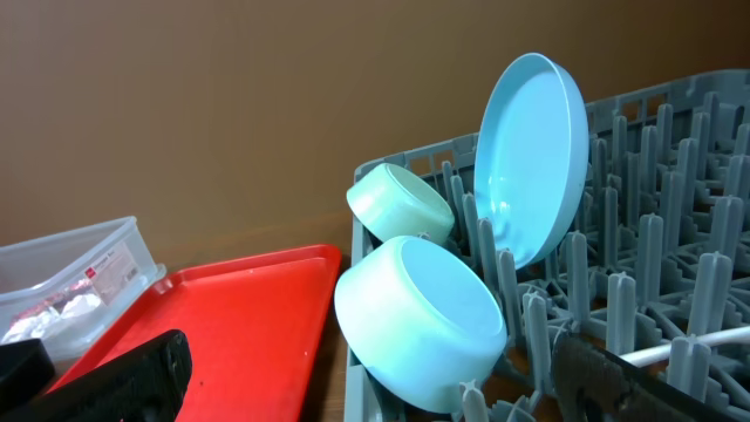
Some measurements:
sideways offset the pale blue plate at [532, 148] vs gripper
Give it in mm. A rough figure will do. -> right: 144
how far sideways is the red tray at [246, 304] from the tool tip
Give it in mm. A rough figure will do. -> left: 156
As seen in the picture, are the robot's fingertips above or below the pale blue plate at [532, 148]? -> below
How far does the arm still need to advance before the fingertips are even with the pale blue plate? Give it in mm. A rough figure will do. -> 264
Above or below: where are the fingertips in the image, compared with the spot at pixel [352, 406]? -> above
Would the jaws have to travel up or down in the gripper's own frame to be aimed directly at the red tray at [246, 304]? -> down
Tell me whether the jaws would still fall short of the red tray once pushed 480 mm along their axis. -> nope
